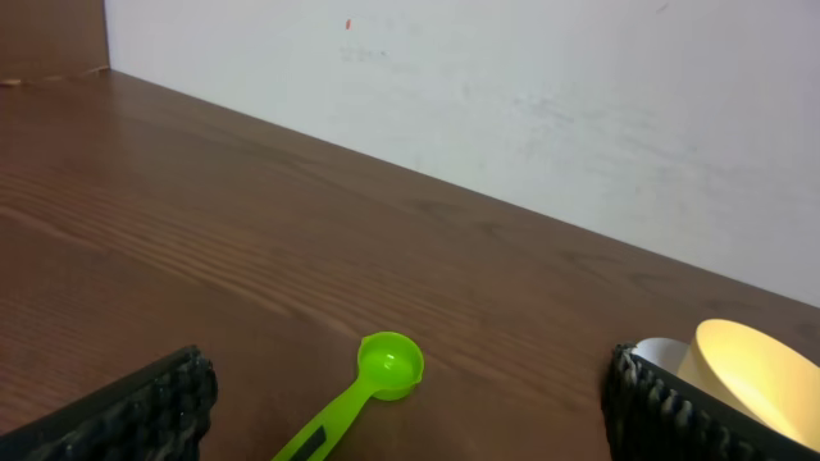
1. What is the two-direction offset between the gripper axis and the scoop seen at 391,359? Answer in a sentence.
Aligning the claw with the scoop seen at 391,359 in the gripper frame takes 1.6 cm to the left and 14.6 cm down.
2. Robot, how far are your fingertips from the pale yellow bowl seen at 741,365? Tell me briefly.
Close to 36.0 cm.
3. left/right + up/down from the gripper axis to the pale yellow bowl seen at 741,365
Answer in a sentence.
Go 26.3 cm to the right and 16.9 cm down.
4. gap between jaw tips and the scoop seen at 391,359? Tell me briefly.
21.8 cm from the fingertips.
